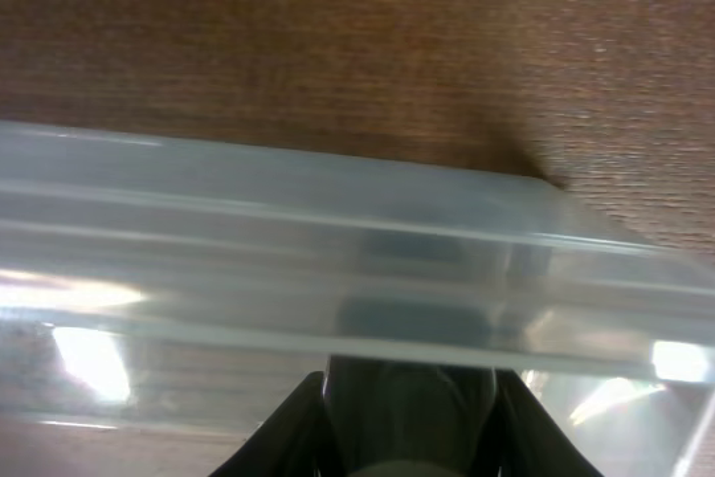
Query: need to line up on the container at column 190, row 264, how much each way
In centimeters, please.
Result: 6.8 cm left and 0.3 cm up
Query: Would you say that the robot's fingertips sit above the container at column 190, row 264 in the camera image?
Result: no
